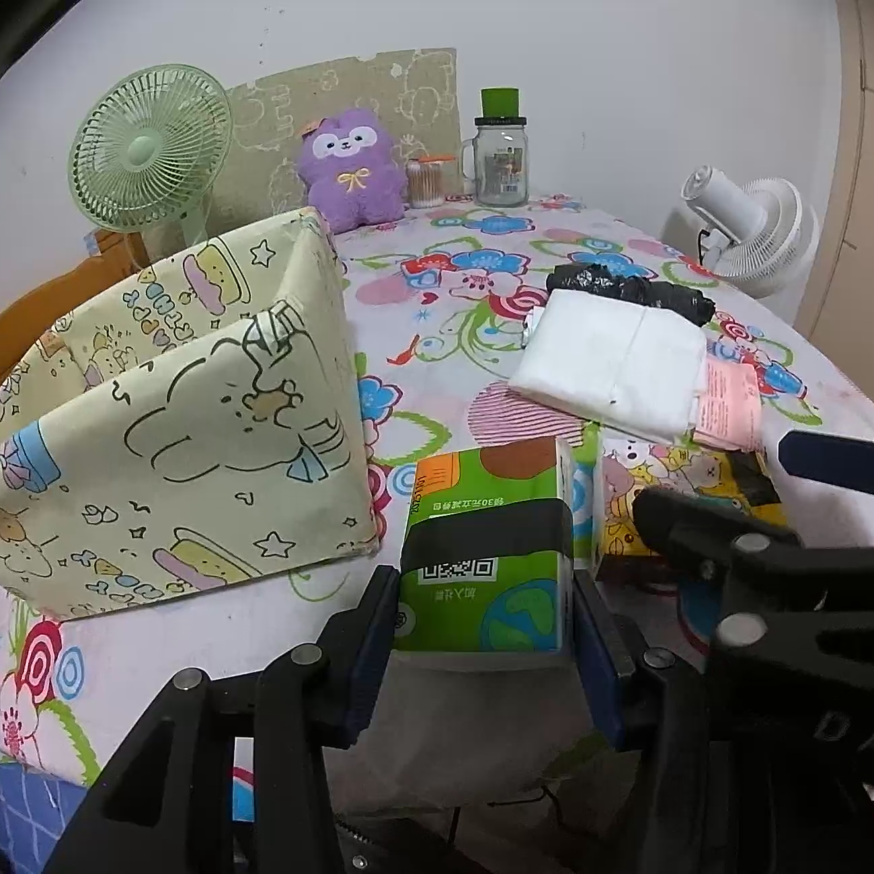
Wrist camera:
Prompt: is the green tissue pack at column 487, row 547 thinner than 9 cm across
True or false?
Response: True

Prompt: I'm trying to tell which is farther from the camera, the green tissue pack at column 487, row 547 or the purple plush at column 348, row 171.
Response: The purple plush

